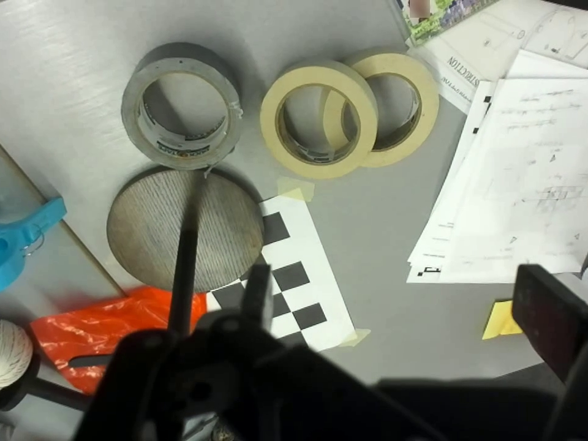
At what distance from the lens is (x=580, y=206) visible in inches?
22.65

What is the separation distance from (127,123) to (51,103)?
92 mm

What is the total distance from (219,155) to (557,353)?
13.55 inches

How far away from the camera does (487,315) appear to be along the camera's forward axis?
672mm

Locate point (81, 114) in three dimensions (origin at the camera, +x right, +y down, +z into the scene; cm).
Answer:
(-20.3, -10.1, 43.5)

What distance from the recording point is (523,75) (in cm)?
46.1

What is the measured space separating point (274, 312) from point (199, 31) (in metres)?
0.360

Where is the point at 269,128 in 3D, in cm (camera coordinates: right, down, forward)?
(-2.3, -8.9, 43.6)

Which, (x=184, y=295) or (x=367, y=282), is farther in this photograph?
(x=367, y=282)

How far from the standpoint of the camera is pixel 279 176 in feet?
1.638

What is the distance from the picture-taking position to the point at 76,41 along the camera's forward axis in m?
0.401

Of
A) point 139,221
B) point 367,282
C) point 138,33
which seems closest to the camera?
point 138,33

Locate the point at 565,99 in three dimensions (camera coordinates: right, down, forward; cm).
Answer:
(29.6, -13.2, 48.4)

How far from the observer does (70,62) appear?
40.9cm

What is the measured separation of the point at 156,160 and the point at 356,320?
36.6 centimetres

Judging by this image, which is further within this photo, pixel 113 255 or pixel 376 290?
pixel 376 290

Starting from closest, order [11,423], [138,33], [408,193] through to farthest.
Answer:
1. [138,33]
2. [408,193]
3. [11,423]

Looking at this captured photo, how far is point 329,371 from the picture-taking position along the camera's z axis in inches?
3.56

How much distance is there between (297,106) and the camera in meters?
0.455

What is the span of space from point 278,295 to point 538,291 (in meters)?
0.467

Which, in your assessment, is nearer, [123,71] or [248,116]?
[123,71]

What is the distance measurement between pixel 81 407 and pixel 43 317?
0.146 metres

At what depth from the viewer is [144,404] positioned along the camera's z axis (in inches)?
3.47
